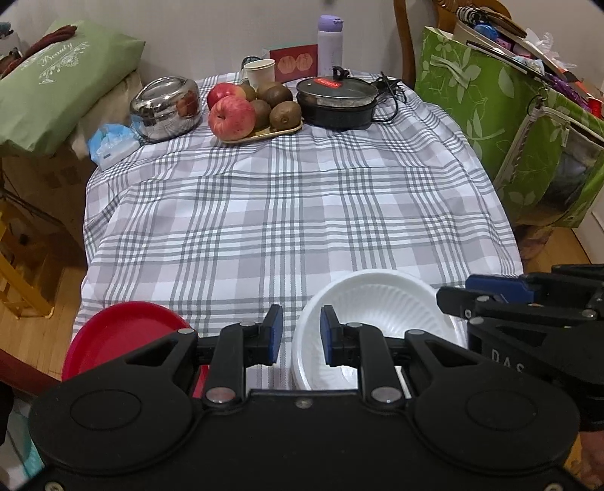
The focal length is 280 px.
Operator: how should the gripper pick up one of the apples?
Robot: close the jaws gently around its sides so it doesn't get bruised or slip out.
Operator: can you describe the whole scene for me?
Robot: a table covered with a checked cloth has fruit, a lidded black pan, a shiny metal pot, a paper cup and a bottle gathered at the far end. a red dish and a white ribbed one sit at the near end, behind the black gripper parts. there are green patterned items on both sides of the table.
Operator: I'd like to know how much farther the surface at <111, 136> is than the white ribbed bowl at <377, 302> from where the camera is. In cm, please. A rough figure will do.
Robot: ~22 cm.
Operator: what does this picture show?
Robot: it shows black robot grippers in front of a cloth-covered table with dishes, fruit and cookware on it.
